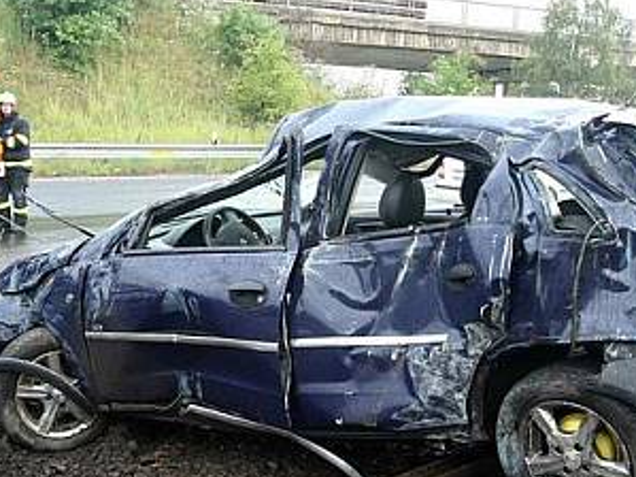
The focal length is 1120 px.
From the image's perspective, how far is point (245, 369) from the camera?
4.65 meters

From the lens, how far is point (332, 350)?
174 inches

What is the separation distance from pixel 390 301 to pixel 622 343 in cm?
88

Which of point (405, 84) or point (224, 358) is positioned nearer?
point (224, 358)

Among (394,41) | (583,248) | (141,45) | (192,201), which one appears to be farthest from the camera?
(394,41)

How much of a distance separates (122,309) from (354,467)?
124 centimetres

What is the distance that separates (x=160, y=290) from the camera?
483 centimetres

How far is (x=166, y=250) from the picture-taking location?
4921mm

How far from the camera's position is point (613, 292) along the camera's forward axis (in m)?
3.99

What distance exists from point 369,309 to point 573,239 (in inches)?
32.6

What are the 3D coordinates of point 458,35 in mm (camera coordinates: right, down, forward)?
(4851, -7009, 39288)

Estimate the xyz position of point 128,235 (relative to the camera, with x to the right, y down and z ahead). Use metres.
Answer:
(-0.86, -0.01, 5.05)

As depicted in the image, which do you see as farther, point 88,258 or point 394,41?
point 394,41

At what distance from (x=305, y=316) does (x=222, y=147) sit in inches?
717

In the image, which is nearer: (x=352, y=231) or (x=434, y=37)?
(x=352, y=231)

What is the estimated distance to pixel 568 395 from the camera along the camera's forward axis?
4039 mm

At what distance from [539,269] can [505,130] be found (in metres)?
0.60

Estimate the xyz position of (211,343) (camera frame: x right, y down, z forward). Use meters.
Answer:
(-0.45, 0.45, 4.72)

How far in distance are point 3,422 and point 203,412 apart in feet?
3.59

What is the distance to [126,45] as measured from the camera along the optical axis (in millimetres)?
30101

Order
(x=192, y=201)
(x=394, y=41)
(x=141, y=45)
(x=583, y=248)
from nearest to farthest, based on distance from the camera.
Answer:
(x=583, y=248)
(x=192, y=201)
(x=141, y=45)
(x=394, y=41)

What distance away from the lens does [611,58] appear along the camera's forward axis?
32.1m

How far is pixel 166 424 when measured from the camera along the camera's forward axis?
18.1 ft
